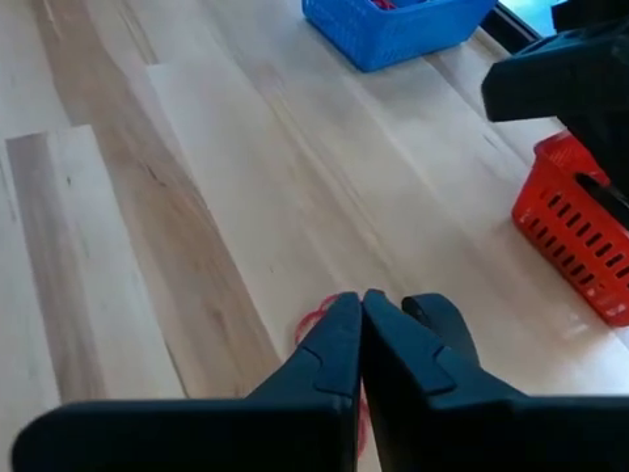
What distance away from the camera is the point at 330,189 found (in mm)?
260

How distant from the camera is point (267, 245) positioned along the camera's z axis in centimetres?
23.0

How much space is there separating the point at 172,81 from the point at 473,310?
242 millimetres

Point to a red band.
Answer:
(313, 320)

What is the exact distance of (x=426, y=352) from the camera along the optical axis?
70 millimetres

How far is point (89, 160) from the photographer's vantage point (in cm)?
24.2

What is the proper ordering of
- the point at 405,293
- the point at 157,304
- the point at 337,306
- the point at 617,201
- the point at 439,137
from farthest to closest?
1. the point at 439,137
2. the point at 617,201
3. the point at 405,293
4. the point at 157,304
5. the point at 337,306

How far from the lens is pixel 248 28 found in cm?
34.3

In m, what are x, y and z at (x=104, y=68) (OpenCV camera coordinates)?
(-0.141, -0.112, 0.287)

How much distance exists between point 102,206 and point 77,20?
0.580ft

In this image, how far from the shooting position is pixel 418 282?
0.763 ft

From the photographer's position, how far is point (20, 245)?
206 mm

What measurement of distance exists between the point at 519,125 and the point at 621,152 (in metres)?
0.147

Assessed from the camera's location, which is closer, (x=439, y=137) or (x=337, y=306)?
(x=337, y=306)

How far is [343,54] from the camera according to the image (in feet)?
1.119

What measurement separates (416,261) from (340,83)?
0.520 feet

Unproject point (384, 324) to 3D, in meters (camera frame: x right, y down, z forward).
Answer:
(0.014, 0.017, 0.082)
